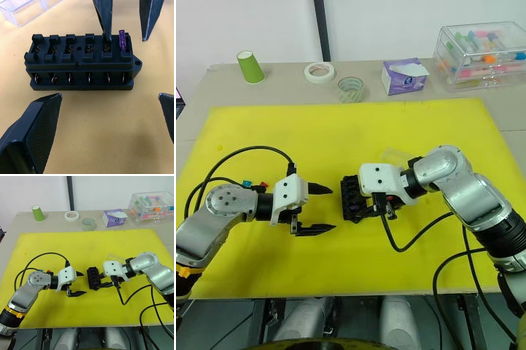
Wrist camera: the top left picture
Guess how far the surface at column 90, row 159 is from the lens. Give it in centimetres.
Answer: ~10.1 centimetres
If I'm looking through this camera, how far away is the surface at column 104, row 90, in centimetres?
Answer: ~13.0 centimetres
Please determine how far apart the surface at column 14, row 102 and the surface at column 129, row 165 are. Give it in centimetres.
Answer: ~11.1 centimetres
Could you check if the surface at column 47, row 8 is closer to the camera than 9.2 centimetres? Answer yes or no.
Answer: no
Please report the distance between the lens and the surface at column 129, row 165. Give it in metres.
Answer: ~0.095 metres
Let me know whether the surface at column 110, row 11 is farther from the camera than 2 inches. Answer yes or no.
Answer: yes
